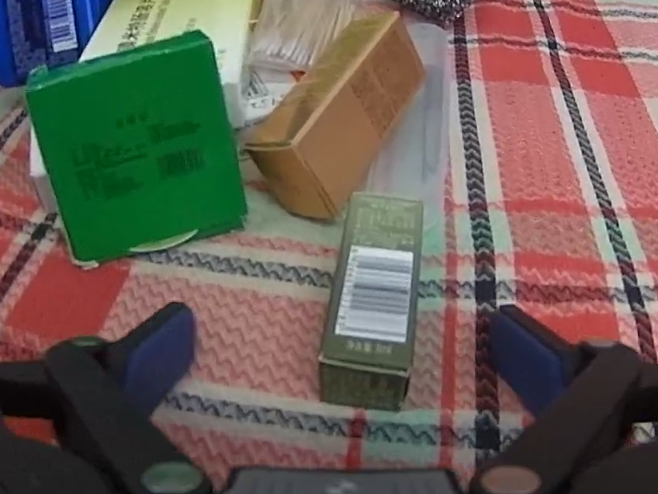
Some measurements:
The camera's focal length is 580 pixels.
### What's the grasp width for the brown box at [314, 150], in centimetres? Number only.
3.7

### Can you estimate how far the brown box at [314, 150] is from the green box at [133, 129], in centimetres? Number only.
5.7

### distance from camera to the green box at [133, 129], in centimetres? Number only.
16.6

